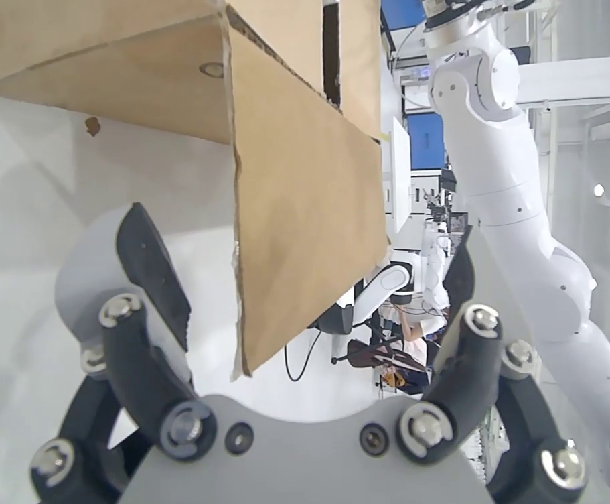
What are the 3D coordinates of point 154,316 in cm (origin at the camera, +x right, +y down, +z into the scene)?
(-3.9, 1.7, 8.4)

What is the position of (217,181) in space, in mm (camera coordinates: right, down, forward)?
(-98, -80, 357)

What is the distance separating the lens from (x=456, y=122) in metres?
0.403

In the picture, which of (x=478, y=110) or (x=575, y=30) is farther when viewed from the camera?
(x=575, y=30)

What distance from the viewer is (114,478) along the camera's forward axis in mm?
74

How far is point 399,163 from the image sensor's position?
1.782 meters

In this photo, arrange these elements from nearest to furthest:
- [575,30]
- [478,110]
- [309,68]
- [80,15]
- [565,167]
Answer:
[80,15] < [309,68] < [478,110] < [575,30] < [565,167]

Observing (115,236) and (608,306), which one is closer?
(115,236)

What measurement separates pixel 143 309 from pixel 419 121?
735.0 centimetres

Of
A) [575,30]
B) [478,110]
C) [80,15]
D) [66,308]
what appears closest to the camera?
[66,308]

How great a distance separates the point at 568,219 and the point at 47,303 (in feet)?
23.345

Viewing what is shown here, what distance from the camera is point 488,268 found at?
0.330ft

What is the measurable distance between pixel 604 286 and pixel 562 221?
124.0 cm

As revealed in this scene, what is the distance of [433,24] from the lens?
0.354m

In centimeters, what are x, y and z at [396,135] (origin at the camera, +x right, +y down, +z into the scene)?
(48.5, -61.5, 163.6)

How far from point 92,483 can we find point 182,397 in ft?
0.079

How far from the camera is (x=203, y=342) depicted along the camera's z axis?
1.187 ft

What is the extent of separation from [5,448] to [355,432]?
0.245m

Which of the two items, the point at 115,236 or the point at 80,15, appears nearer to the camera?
the point at 115,236

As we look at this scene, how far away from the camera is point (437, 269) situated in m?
1.886

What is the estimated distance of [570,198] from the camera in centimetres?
531.5

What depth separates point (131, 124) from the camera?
24.4 cm

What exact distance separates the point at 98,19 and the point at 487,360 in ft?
0.570
